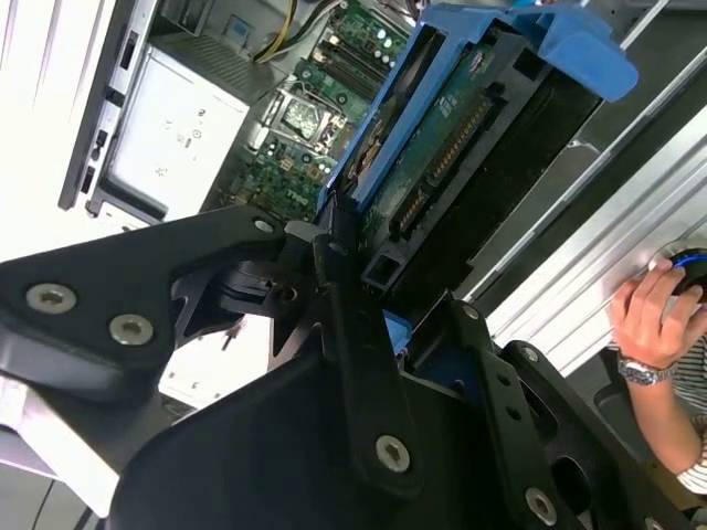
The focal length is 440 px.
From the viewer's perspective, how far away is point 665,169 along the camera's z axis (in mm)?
481

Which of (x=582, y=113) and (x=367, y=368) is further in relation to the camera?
(x=582, y=113)

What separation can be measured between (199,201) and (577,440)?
0.33 meters

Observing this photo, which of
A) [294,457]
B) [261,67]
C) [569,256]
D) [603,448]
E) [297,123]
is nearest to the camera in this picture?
[294,457]

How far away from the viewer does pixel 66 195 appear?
0.35m

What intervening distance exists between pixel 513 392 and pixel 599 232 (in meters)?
0.51

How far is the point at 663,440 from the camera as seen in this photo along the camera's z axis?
26.43 inches

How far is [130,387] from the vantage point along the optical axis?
66 millimetres

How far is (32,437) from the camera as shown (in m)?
0.07

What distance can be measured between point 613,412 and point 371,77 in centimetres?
69.6

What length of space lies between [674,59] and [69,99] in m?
0.58

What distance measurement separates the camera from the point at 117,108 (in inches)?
12.56

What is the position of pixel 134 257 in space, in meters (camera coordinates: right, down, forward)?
(-0.041, -0.001, 0.083)

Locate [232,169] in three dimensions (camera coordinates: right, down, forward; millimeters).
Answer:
(-118, -91, 431)

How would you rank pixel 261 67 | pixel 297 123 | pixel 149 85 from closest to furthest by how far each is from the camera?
pixel 149 85 < pixel 261 67 < pixel 297 123

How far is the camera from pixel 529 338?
61.6 centimetres

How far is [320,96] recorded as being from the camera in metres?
0.45

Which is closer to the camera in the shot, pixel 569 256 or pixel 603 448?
pixel 603 448

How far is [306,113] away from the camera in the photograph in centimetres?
45.3

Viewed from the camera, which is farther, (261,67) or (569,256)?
(569,256)

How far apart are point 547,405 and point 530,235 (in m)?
0.26

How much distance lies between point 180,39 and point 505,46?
32.8 cm

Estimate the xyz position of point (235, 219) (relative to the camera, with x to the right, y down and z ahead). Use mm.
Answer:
(-29, -11, 111)
